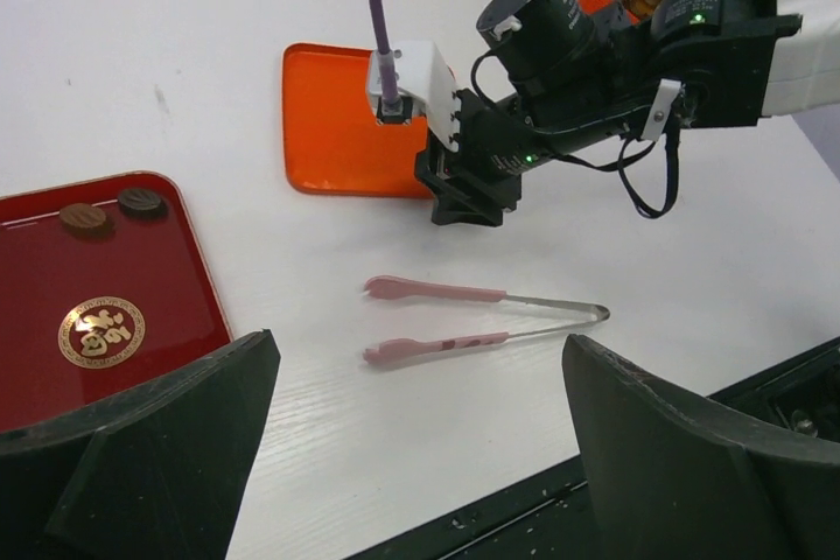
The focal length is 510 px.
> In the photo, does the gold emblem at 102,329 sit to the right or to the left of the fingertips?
left
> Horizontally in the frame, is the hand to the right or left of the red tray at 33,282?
right
